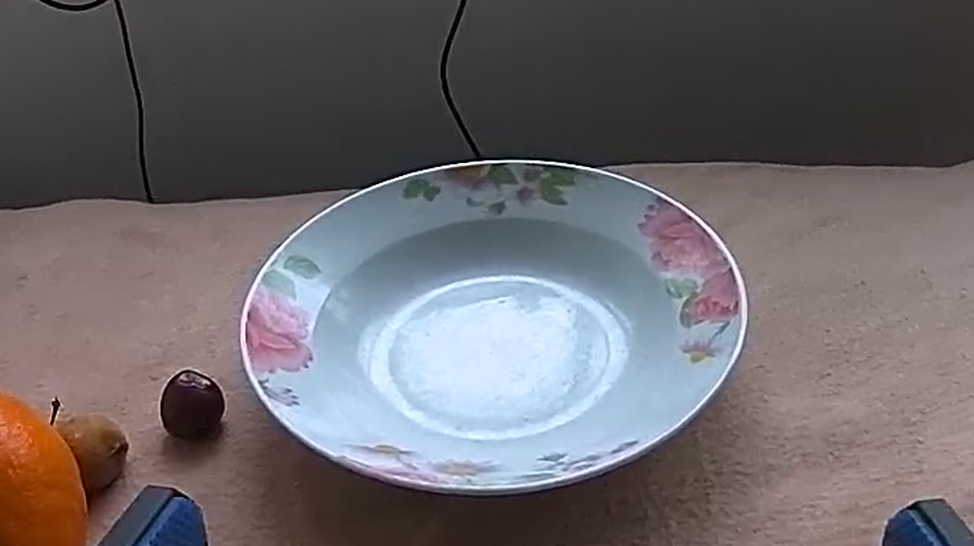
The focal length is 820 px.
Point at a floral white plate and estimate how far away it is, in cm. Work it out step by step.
Position in the image: (483, 325)
Edge pixels: (242, 327), (745, 327)
Size in pixels = 745 - 242 = 503 px
Actual size: about 17.5 cm
Distance from the camera = focal length * actual size / size in pixels = 820 * 17.5 / 503 = 28.5 cm
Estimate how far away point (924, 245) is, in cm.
35.6
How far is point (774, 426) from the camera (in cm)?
27.2
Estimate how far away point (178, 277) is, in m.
0.351
